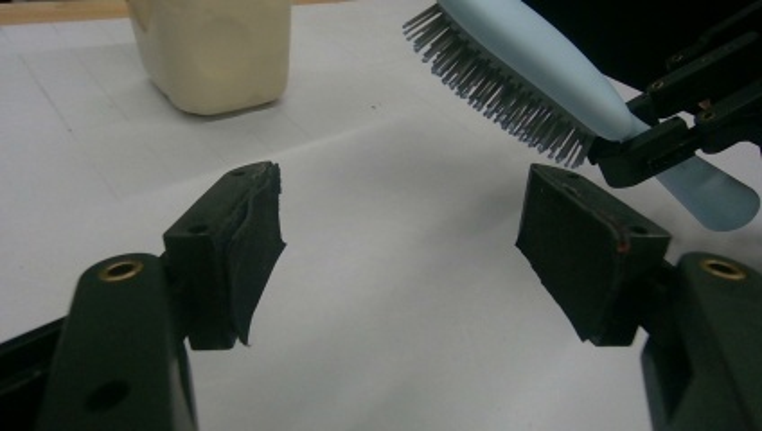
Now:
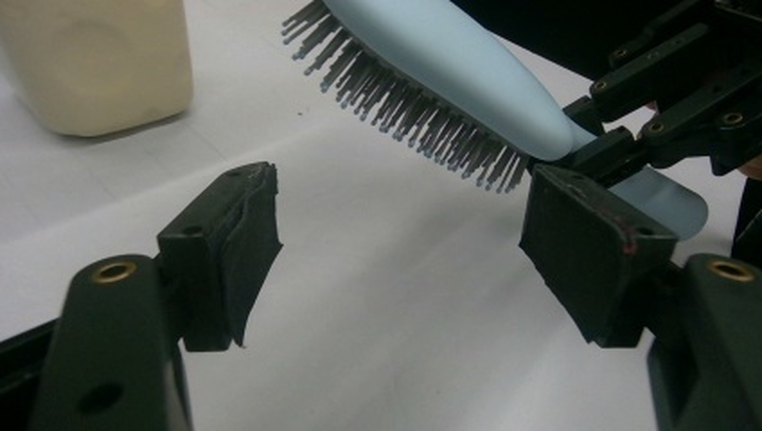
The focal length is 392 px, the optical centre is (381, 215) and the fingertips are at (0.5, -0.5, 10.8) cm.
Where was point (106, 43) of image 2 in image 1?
[234, 36]
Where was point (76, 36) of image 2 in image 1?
[214, 29]
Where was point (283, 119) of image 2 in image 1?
[359, 110]
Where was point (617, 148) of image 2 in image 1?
[671, 134]
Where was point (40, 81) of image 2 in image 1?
[182, 65]
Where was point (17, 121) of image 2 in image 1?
[152, 100]
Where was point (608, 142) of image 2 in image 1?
[663, 130]
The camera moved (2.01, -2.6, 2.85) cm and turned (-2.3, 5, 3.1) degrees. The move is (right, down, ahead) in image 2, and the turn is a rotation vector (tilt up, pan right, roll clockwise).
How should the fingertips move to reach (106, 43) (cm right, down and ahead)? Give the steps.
Same point in image 1: (234, 36)
Lens distortion: small
Without the rotation = (234, 36) rotated by (2.3, -5, -3.1) degrees = (180, 19)
Shift in x = 180 - 106 = 74 px
Pixels from centre = 180 - 381 = -201 px
Depth = (focal length * move right - pixels from centre * move ahead) / shift = (392 * 2.01 - (-201) * 2.85) / 74 = (787.92 - (-572.85)) / 74 = 1360.77 / 74 = 18.4 cm
Right of the camera ≈ -13.1 cm
Down from the camera ≈ -8.2 cm
Offset = (right, down, depth) - fingertips = (-13.1, -8.2, 18.4) - (0.5, -0.5, 10.8) = (-13.6, -7.7, 7.6) cm
Would closing now pinch that exact spot? no
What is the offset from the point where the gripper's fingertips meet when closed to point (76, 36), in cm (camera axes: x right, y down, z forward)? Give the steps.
Same point in image 1: (214, 29)
Lens distortion: small
Without the rotation = (214, 29) rotated by (2.3, -5, -3.1) degrees = (157, 11)
Shift in x = 157 - 76 = 81 px
Pixels from centre = 157 - 381 = -224 px
Depth = (focal length * move right - pixels from centre * move ahead) / shift = (392 * 2.01 - (-224) * 2.85) / 81 = (787.92 - (-638.4)) / 81 = 1426.32 / 81 = 17.6 cm
Right of the camera ≈ -13.9 cm
Down from the camera ≈ -8.2 cm
Offset = (right, down, depth) - fingertips = (-13.9, -8.2, 17.6) - (0.5, -0.5, 10.8) = (-14.4, -7.7, 6.8) cm
Would closing now pinch that exact spot? no
